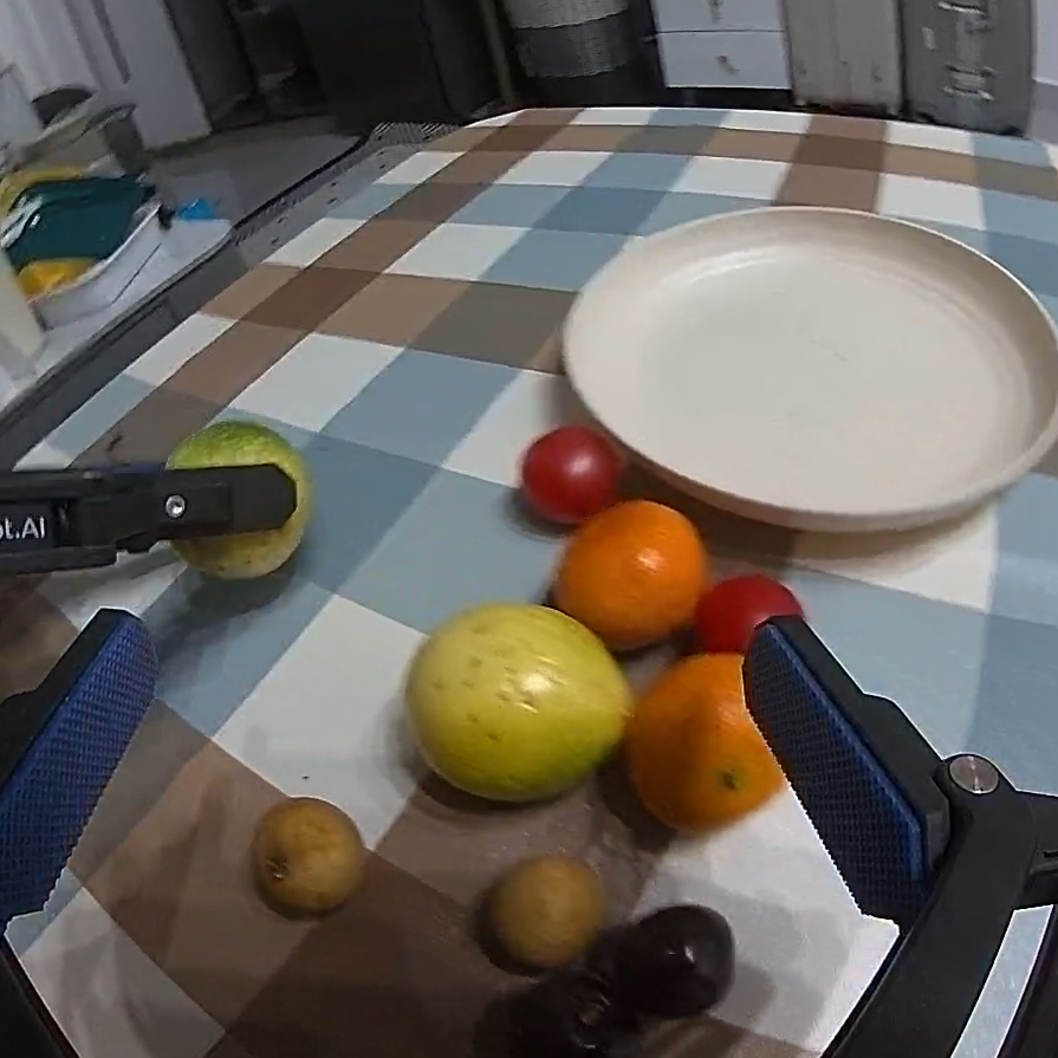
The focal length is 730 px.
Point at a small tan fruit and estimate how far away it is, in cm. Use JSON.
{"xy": [305, 852], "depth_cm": 14.2}
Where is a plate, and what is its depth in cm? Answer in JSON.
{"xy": [804, 367], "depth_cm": 25.9}
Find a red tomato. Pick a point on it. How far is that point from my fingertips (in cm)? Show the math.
Where the fingertips would meet: at (455, 622), depth ≈ 12.9 cm
Red tomato: at (568, 474), depth ≈ 21.9 cm
Ahead = object depth − fingertip depth = 21.9 − 12.9 = 9.0 cm
Right of the fingertips ≈ 3.5 cm
Down from the fingertips ≈ -2.1 cm
Distance = √(ahead² + right² + down²) = √(9.0² + 3.5² + (-2.1)²) = 9.9 cm
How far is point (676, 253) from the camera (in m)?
0.32
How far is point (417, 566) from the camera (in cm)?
23.6
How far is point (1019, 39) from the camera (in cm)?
109.1
